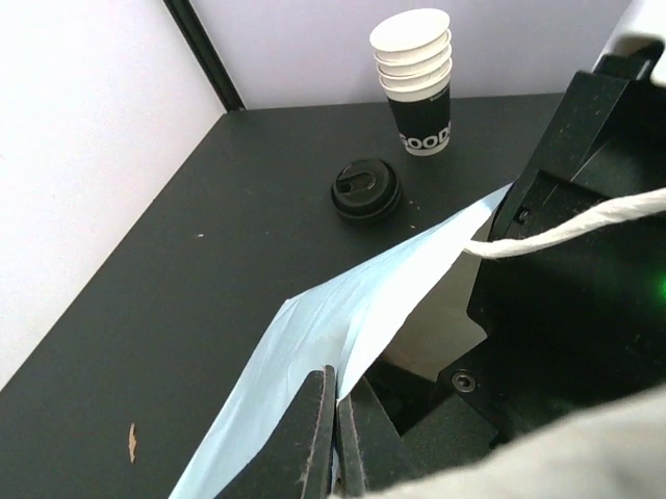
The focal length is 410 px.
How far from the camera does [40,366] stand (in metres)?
0.531

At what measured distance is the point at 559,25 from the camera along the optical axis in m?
0.542

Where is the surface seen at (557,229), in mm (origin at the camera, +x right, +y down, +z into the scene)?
(55, -6, 100)

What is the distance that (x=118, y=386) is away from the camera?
472 mm

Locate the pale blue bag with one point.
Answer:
[343,312]

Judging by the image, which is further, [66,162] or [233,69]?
[233,69]

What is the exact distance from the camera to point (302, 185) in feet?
1.968

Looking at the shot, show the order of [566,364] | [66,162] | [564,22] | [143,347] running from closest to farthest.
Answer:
[566,364], [143,347], [564,22], [66,162]

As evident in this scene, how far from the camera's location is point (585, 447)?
94 millimetres

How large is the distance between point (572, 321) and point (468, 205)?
392 mm

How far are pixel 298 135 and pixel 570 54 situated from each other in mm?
418

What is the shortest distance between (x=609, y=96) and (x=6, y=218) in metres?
0.658

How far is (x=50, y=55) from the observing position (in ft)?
1.812

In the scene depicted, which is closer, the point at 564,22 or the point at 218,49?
the point at 564,22

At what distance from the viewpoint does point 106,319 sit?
0.548 metres

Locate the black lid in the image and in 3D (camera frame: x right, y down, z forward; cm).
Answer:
(365, 190), at (3.7, -7.3, 48.9)

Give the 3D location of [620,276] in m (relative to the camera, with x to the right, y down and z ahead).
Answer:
(0.066, 0.005, 0.092)

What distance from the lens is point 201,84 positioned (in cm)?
79.1

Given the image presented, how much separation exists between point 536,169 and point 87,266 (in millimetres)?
686
